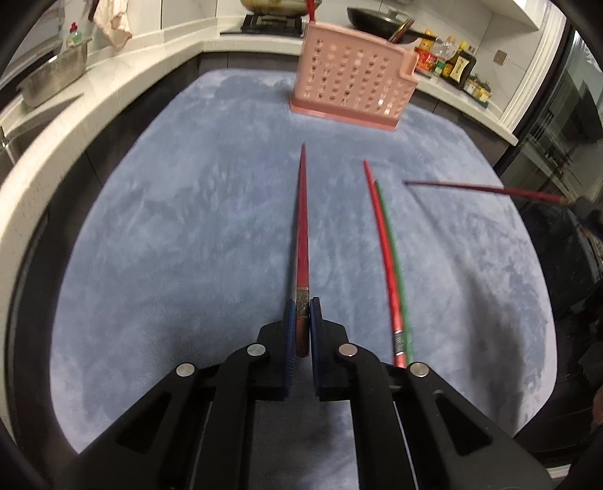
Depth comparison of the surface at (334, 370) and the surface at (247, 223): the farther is the surface at (247, 223).
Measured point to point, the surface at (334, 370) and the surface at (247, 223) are 149 mm apart.
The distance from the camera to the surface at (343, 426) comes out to 125 mm.
